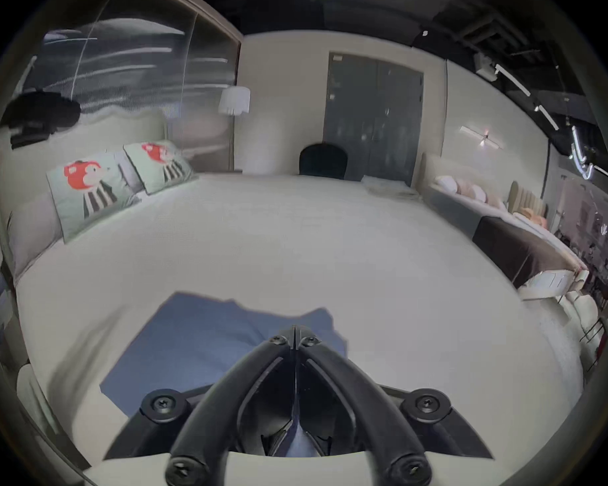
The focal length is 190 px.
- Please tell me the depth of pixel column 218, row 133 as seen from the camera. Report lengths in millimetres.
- 2067mm
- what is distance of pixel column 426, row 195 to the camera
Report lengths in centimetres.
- 226.1cm
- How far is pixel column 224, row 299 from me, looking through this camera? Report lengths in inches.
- 9.8in
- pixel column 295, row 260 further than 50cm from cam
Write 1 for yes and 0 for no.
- 0
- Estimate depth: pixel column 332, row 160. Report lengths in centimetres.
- 174.5cm
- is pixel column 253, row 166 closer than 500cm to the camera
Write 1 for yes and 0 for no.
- 1
